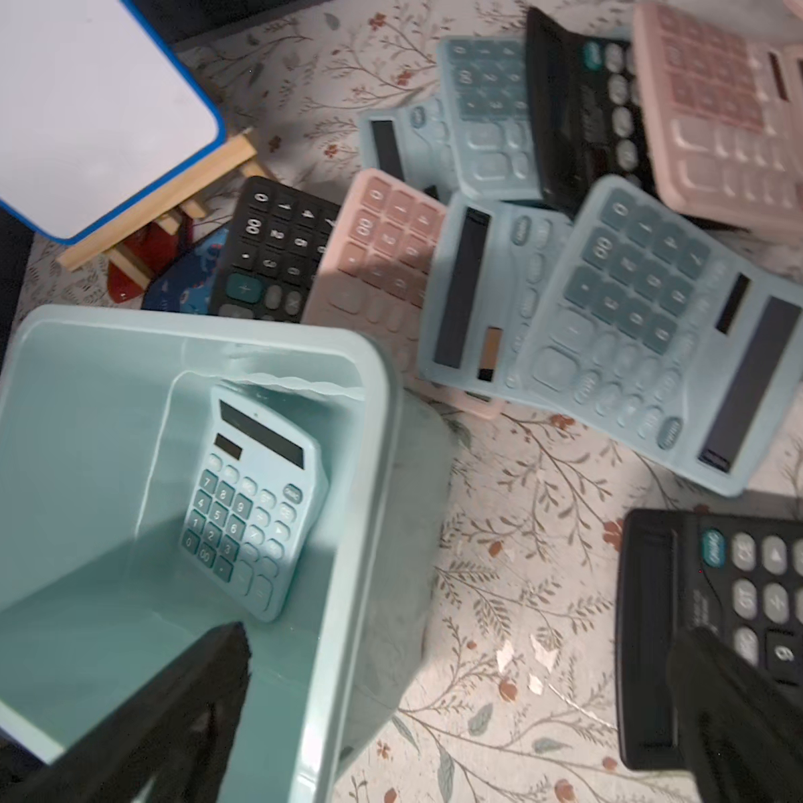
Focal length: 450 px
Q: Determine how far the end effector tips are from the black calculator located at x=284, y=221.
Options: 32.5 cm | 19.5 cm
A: 32.5 cm
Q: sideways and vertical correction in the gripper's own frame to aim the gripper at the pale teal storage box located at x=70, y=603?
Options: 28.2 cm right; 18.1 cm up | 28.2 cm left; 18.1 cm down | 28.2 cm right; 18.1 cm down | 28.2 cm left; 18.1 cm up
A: 28.2 cm left; 18.1 cm down
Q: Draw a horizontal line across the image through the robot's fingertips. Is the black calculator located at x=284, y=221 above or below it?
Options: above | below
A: above
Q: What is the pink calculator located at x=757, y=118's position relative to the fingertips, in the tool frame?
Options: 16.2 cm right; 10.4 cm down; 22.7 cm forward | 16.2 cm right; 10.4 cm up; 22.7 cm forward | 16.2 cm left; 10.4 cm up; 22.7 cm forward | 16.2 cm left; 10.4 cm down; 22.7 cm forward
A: 16.2 cm right; 10.4 cm up; 22.7 cm forward
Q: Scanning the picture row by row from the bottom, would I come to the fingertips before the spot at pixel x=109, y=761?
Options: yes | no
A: no
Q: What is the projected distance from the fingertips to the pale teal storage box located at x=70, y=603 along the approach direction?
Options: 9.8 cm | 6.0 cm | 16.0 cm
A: 16.0 cm
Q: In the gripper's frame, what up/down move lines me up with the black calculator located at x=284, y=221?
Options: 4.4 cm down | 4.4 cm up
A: 4.4 cm up
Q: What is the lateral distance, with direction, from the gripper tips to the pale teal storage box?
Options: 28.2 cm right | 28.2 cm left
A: 28.2 cm left
